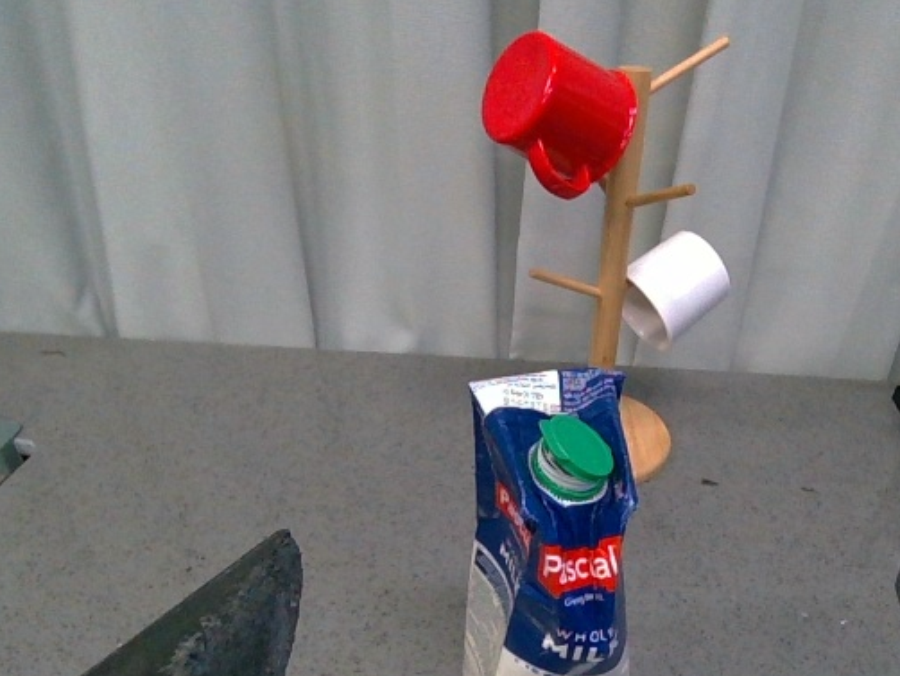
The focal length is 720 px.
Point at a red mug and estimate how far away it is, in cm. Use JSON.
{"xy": [562, 110], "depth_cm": 40.4}
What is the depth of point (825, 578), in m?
0.49
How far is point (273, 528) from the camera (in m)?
0.51
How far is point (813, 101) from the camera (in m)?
0.59
